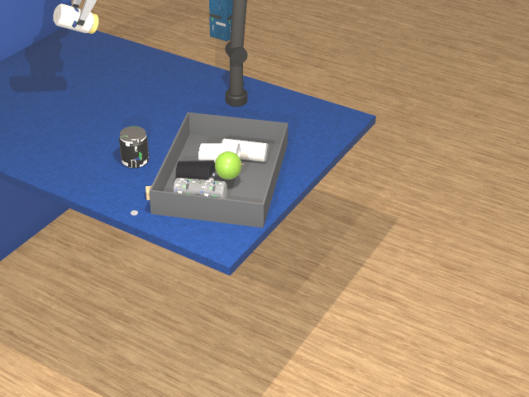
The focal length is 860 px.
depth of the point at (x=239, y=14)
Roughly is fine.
2.5 meters

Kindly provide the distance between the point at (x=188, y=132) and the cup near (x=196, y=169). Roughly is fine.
0.3 meters

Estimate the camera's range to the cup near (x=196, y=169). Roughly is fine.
2.3 meters

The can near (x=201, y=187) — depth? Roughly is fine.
2.2 meters

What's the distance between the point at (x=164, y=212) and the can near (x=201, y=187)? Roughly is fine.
0.1 meters

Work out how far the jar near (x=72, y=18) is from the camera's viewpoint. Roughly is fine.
2.3 meters

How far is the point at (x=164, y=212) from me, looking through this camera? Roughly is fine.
2.2 meters

